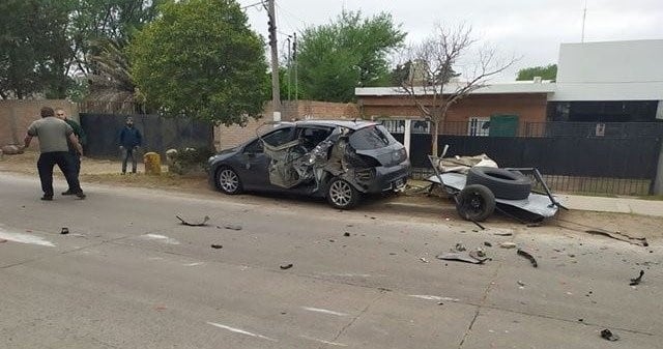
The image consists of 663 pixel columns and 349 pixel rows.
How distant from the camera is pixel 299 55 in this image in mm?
31031

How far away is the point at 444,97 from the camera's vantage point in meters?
19.4

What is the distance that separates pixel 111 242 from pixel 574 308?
18.5 feet

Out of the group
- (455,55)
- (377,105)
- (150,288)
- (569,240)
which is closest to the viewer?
(150,288)

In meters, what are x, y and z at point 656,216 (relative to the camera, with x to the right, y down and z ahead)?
(5.58, 0.73, 8.64)

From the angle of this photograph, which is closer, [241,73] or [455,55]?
[241,73]

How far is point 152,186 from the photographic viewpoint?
12.1m

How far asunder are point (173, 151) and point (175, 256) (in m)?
8.55

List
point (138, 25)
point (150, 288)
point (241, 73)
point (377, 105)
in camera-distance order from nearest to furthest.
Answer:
point (150, 288), point (241, 73), point (377, 105), point (138, 25)

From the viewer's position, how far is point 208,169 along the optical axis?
11391 mm

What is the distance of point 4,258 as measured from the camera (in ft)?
19.5

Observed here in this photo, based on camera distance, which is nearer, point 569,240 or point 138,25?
point 569,240

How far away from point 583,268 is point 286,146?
581cm

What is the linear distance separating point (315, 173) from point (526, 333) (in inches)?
236

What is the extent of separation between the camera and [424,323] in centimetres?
423

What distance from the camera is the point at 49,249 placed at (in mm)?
6395

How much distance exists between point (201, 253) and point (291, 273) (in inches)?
56.7

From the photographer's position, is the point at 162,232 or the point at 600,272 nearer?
the point at 600,272

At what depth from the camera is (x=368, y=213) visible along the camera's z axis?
358 inches

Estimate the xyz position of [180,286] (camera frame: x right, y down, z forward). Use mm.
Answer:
(-1527, 1133, 5090)

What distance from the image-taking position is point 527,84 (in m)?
19.7

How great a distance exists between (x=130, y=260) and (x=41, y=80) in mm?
18665

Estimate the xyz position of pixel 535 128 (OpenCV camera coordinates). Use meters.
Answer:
(6.86, -1.54, 16.94)
